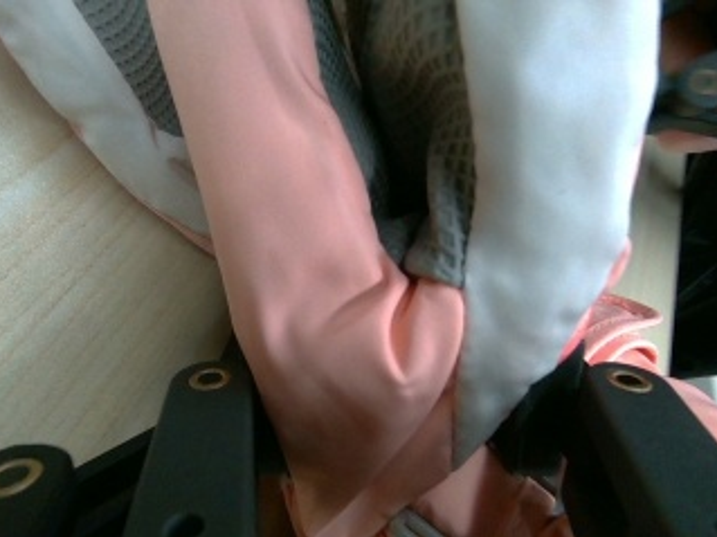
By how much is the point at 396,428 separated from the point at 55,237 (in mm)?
72

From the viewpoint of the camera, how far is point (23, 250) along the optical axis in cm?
8.7

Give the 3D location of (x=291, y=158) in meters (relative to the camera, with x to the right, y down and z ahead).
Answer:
(-0.009, -0.014, 0.062)

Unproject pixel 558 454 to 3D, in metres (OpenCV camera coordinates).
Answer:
(0.032, 0.030, 0.080)

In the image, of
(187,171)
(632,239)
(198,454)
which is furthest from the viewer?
(632,239)

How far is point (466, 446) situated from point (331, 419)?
0.070 feet

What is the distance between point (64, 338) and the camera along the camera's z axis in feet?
0.287

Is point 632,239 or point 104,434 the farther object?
point 632,239

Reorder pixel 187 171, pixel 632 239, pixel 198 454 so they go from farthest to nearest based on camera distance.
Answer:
pixel 632 239, pixel 187 171, pixel 198 454

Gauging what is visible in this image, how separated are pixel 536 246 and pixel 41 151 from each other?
0.300 ft

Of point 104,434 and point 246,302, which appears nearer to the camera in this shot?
point 246,302

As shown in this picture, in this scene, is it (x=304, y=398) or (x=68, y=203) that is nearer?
(x=304, y=398)

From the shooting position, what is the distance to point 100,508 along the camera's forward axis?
0.063 metres

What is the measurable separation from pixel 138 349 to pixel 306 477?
0.043 metres

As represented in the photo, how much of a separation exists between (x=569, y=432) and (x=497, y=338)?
23 mm

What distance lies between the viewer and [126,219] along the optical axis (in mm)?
99

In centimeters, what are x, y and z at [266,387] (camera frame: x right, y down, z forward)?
(-1.4, 1.8, 7.1)

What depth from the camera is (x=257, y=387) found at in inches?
2.91

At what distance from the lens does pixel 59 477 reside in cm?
5.5

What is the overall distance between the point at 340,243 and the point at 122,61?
45 millimetres

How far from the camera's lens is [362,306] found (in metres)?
0.066

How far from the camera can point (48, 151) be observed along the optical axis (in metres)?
0.093

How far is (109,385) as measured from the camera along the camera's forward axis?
9.0 cm
